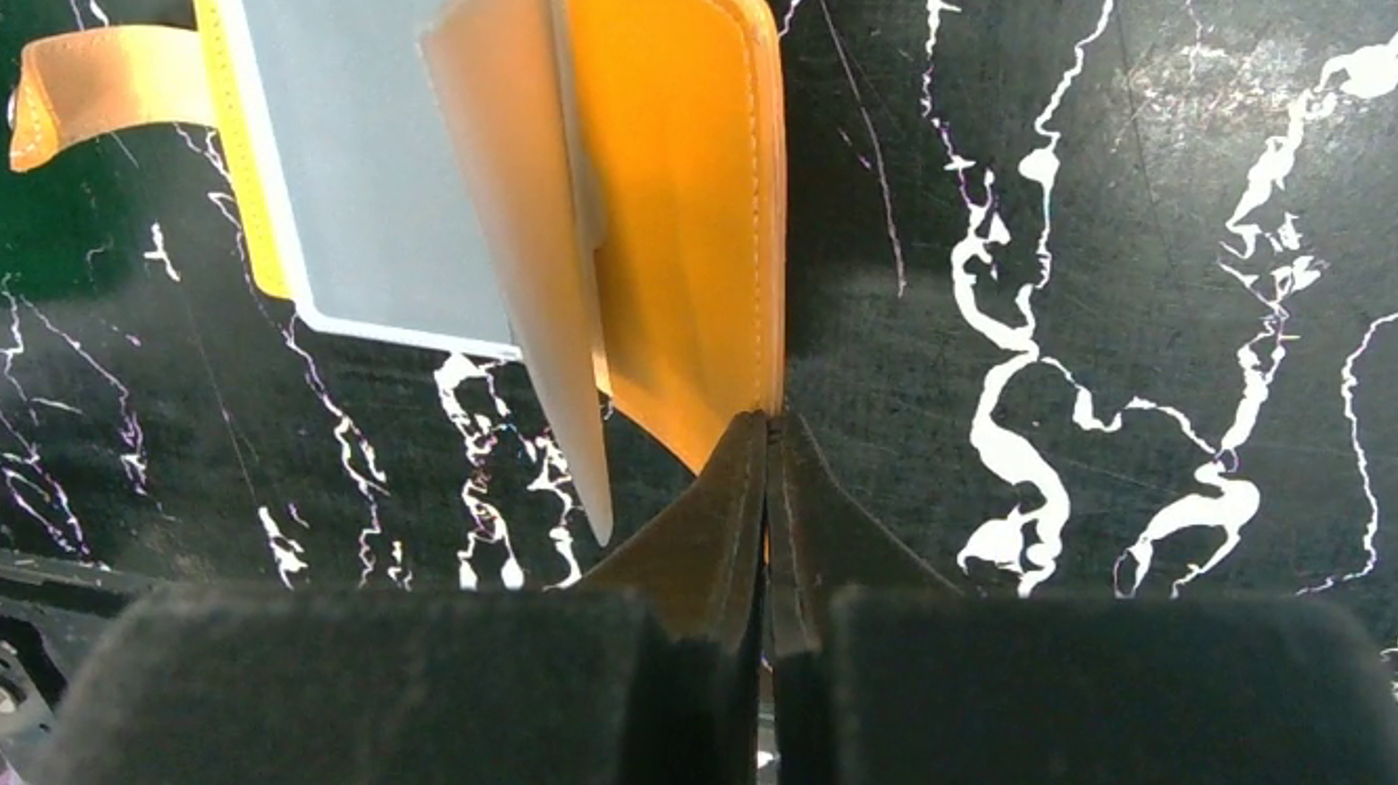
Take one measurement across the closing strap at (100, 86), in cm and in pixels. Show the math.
Actual size ≈ 2.2 cm
Edges: (87, 29), (111, 132)
Size in the image = √((111 - 87)² + (132 - 29)²) = 106 px
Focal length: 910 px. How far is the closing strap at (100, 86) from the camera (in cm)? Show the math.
Distance = focal length × actual size / size in the image = 910 × 2.2 / 106 = 18.9 cm
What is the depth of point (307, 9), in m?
0.169
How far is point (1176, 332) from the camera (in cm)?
18.4
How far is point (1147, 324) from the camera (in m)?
0.184
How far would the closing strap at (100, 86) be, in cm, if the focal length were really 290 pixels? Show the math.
Distance = focal length × actual size / size in the image = 290 × 2.2 / 106 = 6.0 cm
